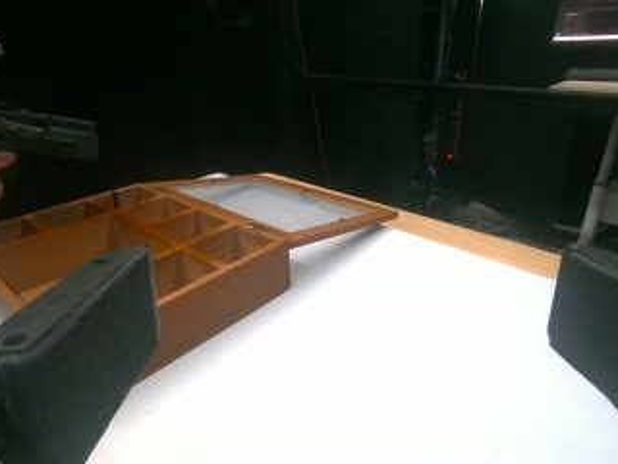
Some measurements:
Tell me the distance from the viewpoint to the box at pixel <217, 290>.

12.7 inches, roughly.

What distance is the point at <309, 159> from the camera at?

The point at <309, 159> sits about 69.1 inches away.

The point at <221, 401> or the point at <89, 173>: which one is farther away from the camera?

The point at <89, 173> sits farther back.

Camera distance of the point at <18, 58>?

The camera is 39.2 inches from the point at <18, 58>.

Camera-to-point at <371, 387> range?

Maybe 11.0 inches.

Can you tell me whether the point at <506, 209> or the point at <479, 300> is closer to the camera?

The point at <479, 300>, I think.

